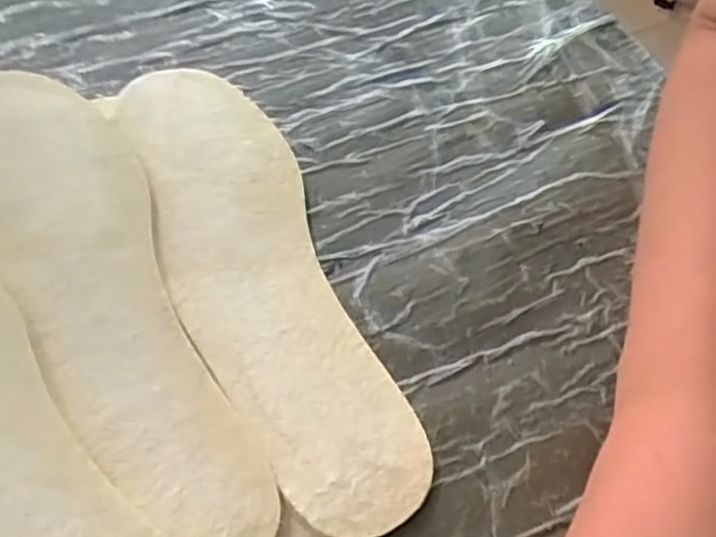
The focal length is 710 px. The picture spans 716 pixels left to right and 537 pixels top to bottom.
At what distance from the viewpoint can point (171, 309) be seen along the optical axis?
0.30 m

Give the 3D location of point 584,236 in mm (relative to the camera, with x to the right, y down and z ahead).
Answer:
(113, -16, 354)

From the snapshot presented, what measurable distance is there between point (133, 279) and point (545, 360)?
0.611ft

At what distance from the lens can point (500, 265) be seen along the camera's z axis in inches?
13.56

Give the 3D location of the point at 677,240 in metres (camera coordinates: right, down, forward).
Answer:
(0.120, -0.011, 0.266)

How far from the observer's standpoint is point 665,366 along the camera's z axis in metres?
0.24

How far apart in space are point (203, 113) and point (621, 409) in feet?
0.85

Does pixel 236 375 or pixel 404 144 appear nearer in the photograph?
pixel 236 375

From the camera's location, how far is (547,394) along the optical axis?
311 mm

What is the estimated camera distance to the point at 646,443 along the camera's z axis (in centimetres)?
22.3

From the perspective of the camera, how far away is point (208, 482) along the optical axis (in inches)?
10.39

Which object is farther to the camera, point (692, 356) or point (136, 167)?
point (136, 167)

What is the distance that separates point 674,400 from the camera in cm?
22.6

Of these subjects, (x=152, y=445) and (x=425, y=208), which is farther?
(x=425, y=208)

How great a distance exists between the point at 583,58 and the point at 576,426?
8.90 inches

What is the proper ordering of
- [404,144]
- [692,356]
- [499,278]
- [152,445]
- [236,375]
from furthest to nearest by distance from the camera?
[404,144] → [499,278] → [236,375] → [152,445] → [692,356]

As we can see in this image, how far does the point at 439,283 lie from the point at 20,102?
22.5 centimetres

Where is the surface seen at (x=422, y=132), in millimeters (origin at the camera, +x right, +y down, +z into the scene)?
(36, -75, 393)

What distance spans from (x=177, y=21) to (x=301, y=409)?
0.859ft

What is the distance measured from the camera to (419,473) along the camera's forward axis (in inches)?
11.23

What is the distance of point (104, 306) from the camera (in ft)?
0.98

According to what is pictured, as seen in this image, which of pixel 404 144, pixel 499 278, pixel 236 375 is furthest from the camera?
pixel 404 144

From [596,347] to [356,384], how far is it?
0.370 ft
